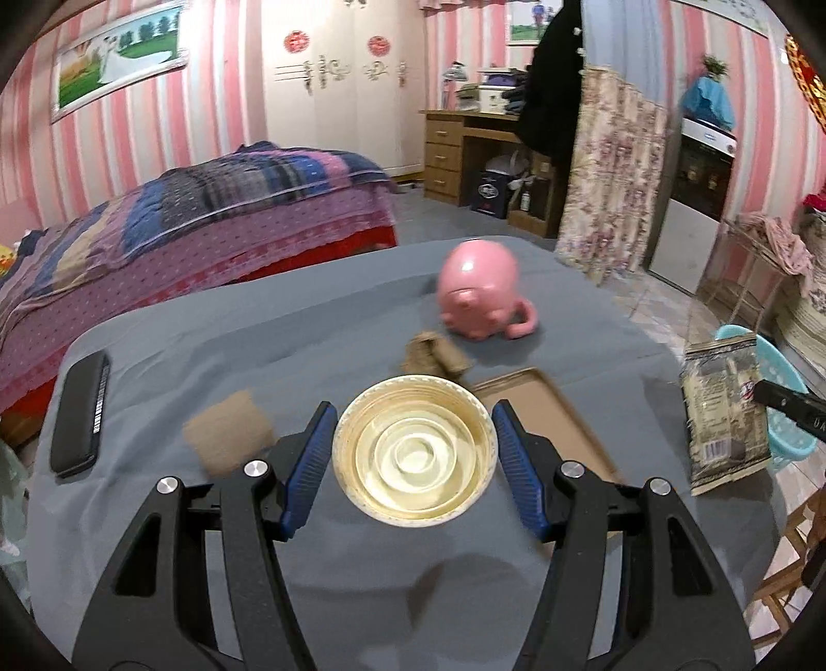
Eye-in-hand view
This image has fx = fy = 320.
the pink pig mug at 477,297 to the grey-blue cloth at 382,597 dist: 227mm
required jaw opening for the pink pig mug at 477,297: 76mm
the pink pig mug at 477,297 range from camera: 258mm
